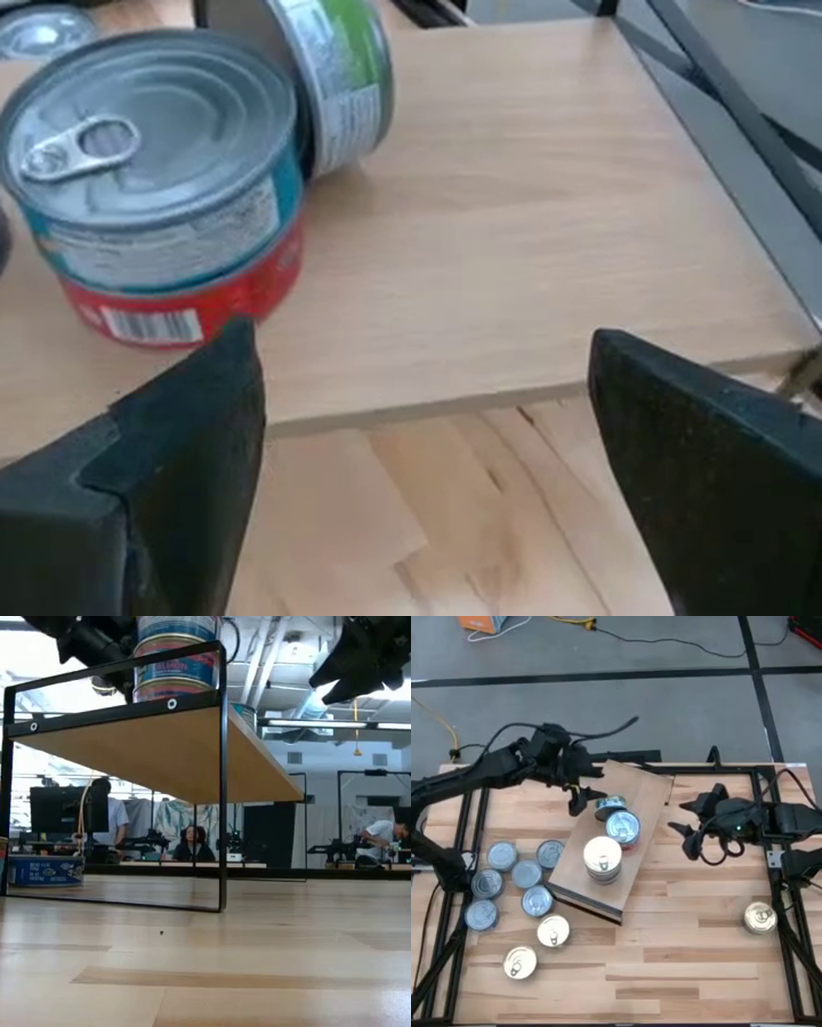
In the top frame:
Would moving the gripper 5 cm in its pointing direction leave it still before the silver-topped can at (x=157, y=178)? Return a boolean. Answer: True
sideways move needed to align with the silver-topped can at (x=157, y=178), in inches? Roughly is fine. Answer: left by 3
